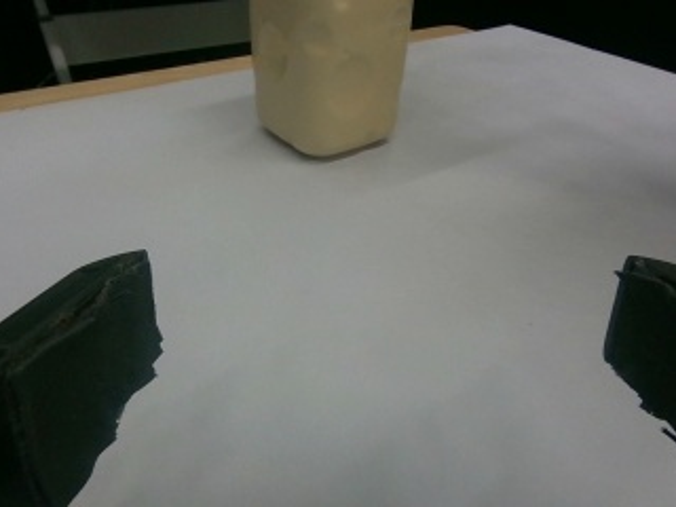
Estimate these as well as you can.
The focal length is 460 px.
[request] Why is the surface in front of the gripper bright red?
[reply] It isn't red; the surface is white.
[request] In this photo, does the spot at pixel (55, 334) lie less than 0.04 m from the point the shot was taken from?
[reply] No
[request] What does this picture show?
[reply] A pale yellowish container-like object stands on a white surface, with two dark, worn gripper fingers at the left and right edges.
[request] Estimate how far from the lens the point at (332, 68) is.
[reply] Estimated at 0.267 m.
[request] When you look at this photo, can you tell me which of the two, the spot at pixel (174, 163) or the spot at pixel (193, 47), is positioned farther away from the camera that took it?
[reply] The spot at pixel (193, 47) is the farther one.
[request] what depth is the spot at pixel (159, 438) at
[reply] Approximately 0.157 m.
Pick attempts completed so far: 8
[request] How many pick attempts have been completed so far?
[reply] 8 pick attempts have been completed.
